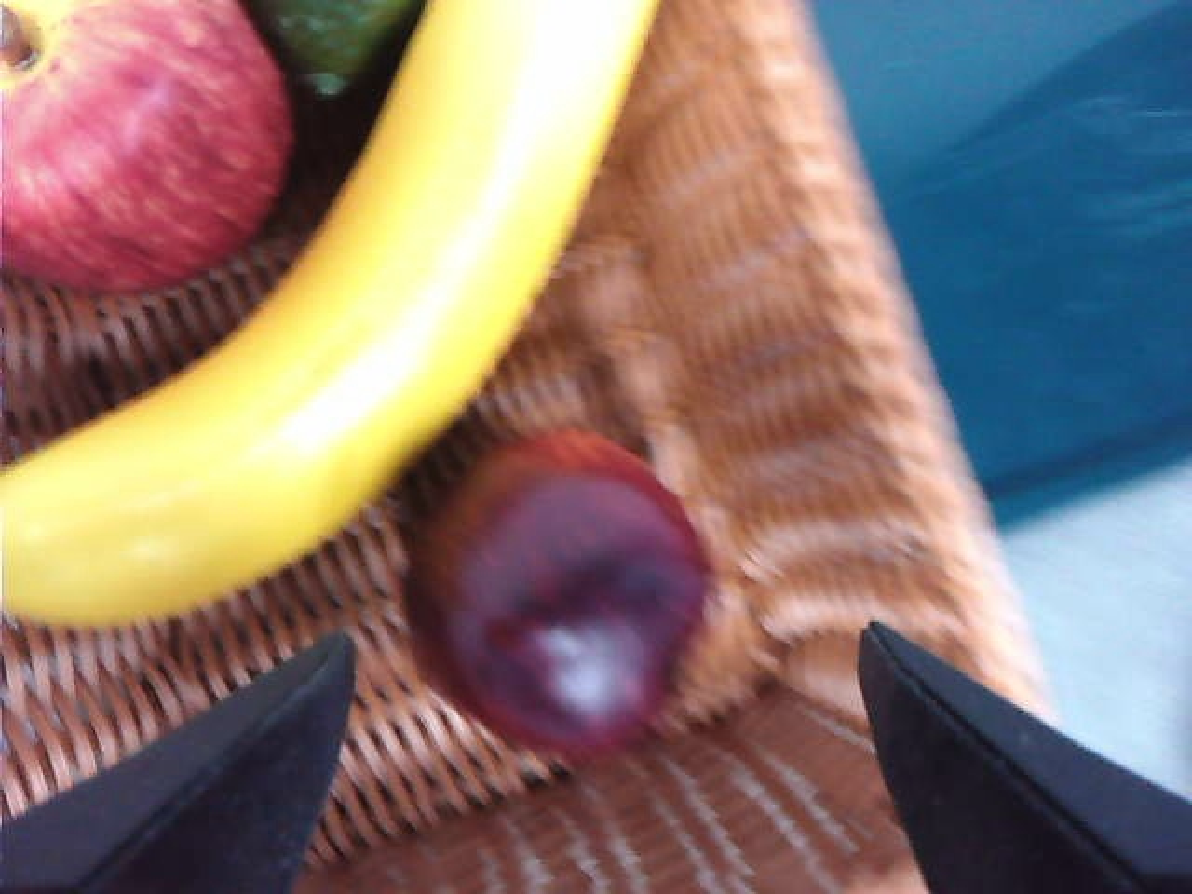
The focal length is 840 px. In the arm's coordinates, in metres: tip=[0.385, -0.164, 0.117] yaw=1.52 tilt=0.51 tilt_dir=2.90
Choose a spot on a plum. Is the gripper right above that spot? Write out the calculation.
Plum: pixel (561, 593)
Spot straight below the gripper: (601, 638)
Error right in the picture ~ -0.007 m
Error up in the picture ~ 0.008 m
Picture right, in the arm's axes = (cos(yaw), sin(yaw)) = (cos(1.52), sin(1.52)) = (0.051, 0.999)
Picture up, in the arm's axes = (-sin(yaw), cos(yaw)) = (-0.999, 0.051)
Move = error right * picture right + error up * picture up = -0.007 * (0.051, 0.999) + 0.008 * (-0.999, 0.051) = (-0.008, -0.007) m
Target = tip + move = (0.385, -0.164) + (-0.008, -0.007) = (0.377, -0.171) m
Distance to move = sqrt((-0.008)**2 + (-0.007)**2) = 0.011 m
Lined up (within 0.02 m)? 0.011 < 0.02, so yes
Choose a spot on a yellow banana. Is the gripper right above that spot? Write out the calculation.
Yellow banana: pixel (315, 393)
Spot straight below the gripper: (601, 638)
Error right in the picture ~ -0.053 m
Error up in the picture ~ 0.044 m
Picture right, in the arm's axes = (cos(yaw), sin(yaw)) = (cos(1.52), sin(1.52)) = (0.051, 0.999)
Picture up, in the arm's axes = (-sin(yaw), cos(yaw)) = (-0.999, 0.051)
Move = error right * picture right + error up * picture up = -0.053 * (0.051, 0.999) + 0.044 * (-0.999, 0.051) = (-0.047, -0.051) m
Target = tip + move = (0.385, -0.164) + (-0.047, -0.051) = (0.338, -0.215) m
Distance to move = sqrt((-0.047)**2 + (-0.051)**2) = 0.069 m
Lined up (within 0.02 m)? 0.069 >= 0.02, so no
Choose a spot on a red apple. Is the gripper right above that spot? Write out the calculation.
Red apple: pixel (131, 140)
Spot straight below the gripper: (601, 638)
Error right in the picture ~ -0.079 m
Error up in the picture ~ 0.082 m
Picture right, in the arm's axes = (cos(yaw), sin(yaw)) = (cos(1.52), sin(1.52)) = (0.051, 0.999)
Picture up, in the arm's axes = (-sin(yaw), cos(yaw)) = (-0.999, 0.051)
Move = error right * picture right + error up * picture up = -0.079 * (0.051, 0.999) + 0.082 * (-0.999, 0.051) = (-0.086, -0.075) m
Target = tip + move = (0.385, -0.164) + (-0.086, -0.075) = (0.299, -0.239) m
Distance to move = sqrt((-0.086)**2 + (-0.075)**2) = 0.114 m
Lined up (within 0.02 m)? 0.114 >= 0.02, so no
